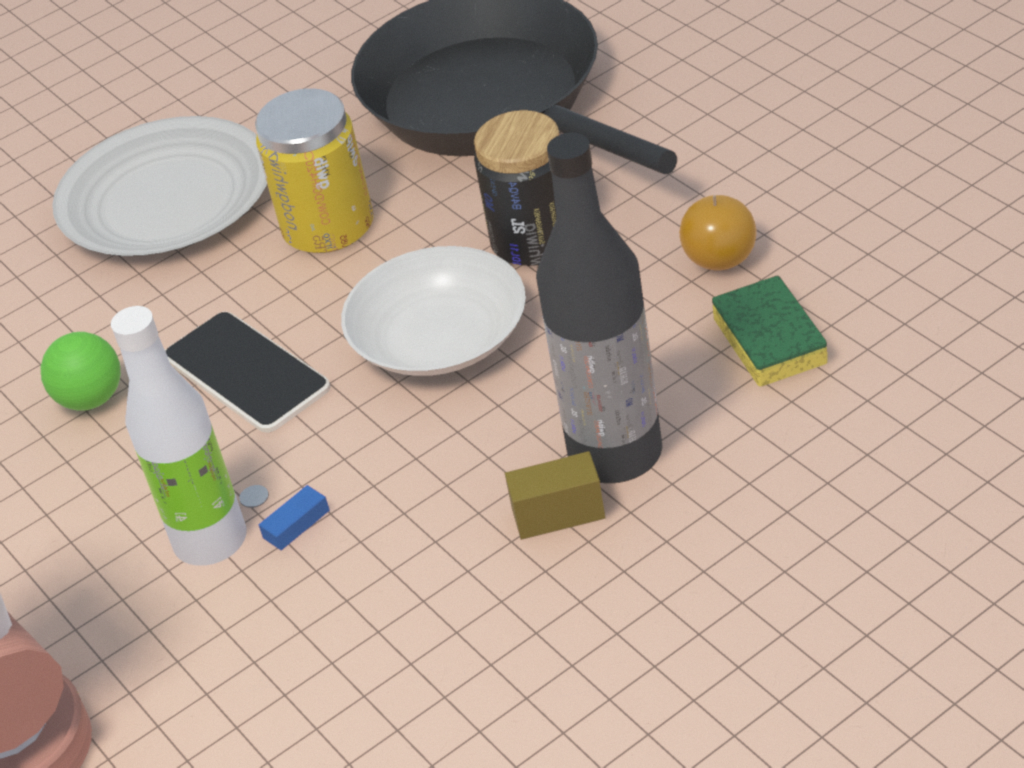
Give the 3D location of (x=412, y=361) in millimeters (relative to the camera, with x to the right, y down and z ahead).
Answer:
(-84, -19, 1746)

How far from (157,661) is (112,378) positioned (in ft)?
0.961

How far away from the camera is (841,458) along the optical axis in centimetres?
160.1

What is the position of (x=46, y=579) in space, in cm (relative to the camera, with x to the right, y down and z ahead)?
(-36.6, 15.4, 162.8)

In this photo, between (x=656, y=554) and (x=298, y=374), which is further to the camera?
(x=298, y=374)

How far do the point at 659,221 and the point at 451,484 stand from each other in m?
0.350

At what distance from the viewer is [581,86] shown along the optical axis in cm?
195.3

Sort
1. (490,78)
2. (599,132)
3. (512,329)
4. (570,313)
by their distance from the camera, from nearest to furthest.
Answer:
(570,313)
(512,329)
(599,132)
(490,78)

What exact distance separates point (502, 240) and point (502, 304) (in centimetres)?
6.8

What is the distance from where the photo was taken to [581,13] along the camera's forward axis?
6.617 ft

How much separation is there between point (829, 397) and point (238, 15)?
861 millimetres

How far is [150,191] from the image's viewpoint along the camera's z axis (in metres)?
1.975

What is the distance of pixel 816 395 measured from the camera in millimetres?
1655

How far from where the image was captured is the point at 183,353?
1.789 metres

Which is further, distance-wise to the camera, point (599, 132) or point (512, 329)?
point (599, 132)

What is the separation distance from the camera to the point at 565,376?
1.552 meters

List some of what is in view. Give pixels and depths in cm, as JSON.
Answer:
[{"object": "pan", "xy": [486, 74], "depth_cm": 203.7}]

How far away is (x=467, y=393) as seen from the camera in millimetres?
1714
